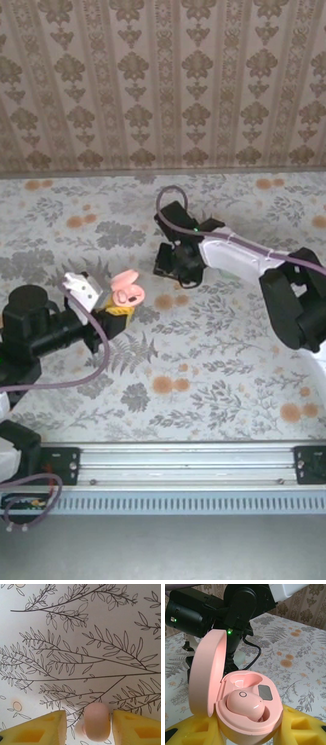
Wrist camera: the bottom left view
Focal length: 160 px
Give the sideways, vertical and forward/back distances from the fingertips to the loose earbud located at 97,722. right: 4 mm; down: 0 mm; back: 3 mm
